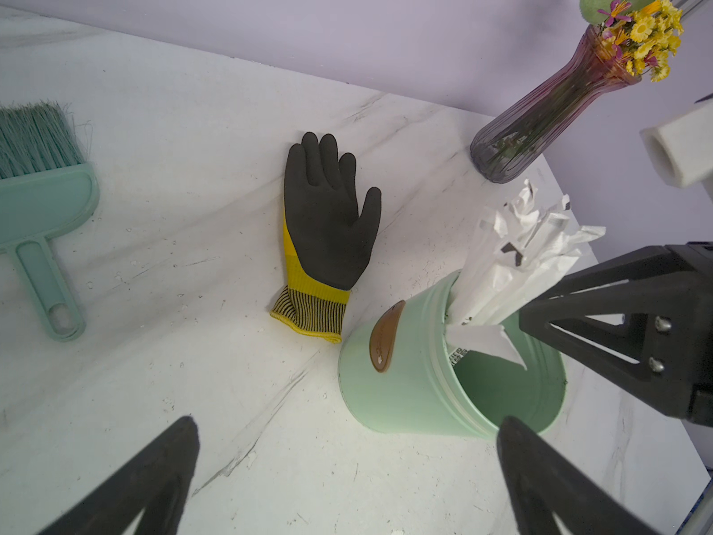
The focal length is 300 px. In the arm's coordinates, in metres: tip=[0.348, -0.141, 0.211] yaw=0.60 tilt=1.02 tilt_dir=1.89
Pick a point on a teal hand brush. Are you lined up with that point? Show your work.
Teal hand brush: at (9, 184)
Where the gripper would land if lowered vertically: (256, 435)
Error right in the image: about -0.213 m
Error up in the image: about 0.161 m
Image right, in the arm's axes = (cos(yaw), sin(yaw)) = (cos(0.60), sin(0.60)) = (0.825, 0.565)
Image up, in the arm's axes = (-sin(yaw), cos(yaw)) = (-0.565, 0.825)
Move = error right * image right + error up * image up = -0.213 * (0.825, 0.565) + 0.161 * (-0.565, 0.825) = (-0.267, 0.012) m
New position = tip + move = (0.348, -0.141) + (-0.267, 0.012) = (0.081, -0.129) m
Length of the move = sqrt((-0.267)^2 + 0.012^2) = 0.267 m
Lined up (within 0.02 m)? 0.267 >= 0.02, so no
